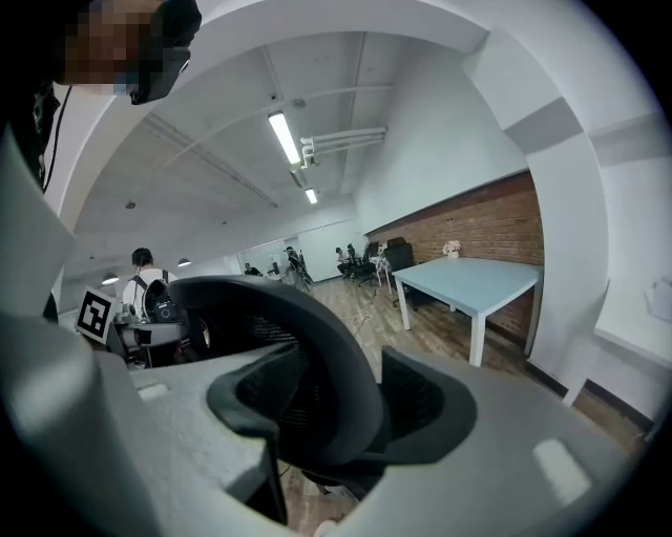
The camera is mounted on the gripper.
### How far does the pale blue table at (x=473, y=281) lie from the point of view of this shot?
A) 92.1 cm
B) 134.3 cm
A

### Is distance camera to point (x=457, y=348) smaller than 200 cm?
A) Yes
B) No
A

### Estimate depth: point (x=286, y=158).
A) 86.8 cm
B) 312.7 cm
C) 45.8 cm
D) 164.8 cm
B

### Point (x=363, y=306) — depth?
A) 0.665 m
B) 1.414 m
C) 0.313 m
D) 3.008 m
D

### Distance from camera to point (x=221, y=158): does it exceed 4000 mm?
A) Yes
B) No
B

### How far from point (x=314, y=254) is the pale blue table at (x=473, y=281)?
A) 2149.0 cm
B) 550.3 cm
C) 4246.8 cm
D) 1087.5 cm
B

